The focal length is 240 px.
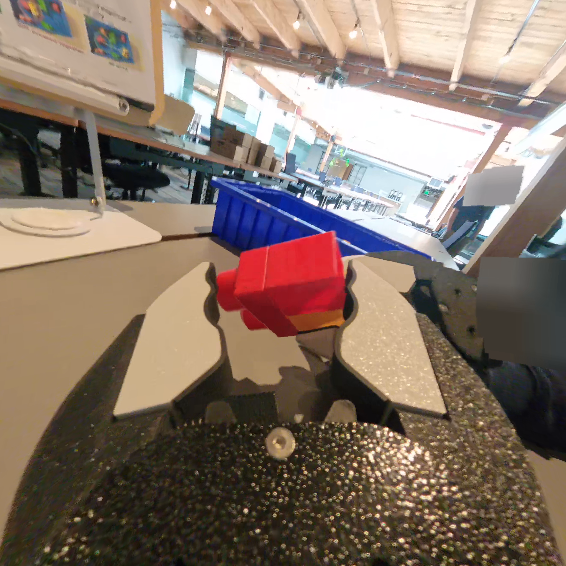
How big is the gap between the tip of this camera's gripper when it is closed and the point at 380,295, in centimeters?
6.3

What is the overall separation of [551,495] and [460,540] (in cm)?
31.0

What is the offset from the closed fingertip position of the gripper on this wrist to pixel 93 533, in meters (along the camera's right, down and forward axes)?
(-0.030, 0.052, -0.104)

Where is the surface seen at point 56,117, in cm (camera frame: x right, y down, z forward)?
(-103.5, -75.6, 108.6)

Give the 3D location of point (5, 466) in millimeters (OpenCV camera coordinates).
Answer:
(-138, 91, 118)

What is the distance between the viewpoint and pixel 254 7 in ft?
15.83

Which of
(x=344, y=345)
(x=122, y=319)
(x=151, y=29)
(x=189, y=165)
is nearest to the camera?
(x=344, y=345)

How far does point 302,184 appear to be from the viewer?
178.46 inches

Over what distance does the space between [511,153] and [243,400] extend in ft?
22.22

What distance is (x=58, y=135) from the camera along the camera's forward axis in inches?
128.69

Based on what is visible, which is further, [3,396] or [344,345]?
[3,396]

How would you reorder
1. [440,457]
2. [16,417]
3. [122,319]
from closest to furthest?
[440,457] → [16,417] → [122,319]

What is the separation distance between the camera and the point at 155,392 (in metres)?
0.06

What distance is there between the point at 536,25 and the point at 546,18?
147 millimetres

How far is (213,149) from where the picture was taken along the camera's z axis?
244.7cm

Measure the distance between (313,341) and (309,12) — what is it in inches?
238.43

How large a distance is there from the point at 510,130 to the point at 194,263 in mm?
6538

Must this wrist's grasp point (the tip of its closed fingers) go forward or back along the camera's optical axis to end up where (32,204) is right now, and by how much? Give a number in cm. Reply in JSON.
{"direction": "forward", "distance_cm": 19.0}

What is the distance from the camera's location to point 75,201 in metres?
0.38

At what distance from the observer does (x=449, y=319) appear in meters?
0.17

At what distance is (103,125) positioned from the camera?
1292 millimetres

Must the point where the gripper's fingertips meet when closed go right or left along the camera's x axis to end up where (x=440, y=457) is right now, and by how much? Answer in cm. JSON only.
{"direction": "right", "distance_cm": 3.4}

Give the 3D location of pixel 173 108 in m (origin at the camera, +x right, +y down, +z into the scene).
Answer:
(-0.742, -1.178, 1.604)

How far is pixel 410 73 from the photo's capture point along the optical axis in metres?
4.82

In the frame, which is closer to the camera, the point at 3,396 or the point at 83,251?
the point at 3,396

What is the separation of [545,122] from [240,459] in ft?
18.39

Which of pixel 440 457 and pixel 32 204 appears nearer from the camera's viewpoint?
pixel 440 457
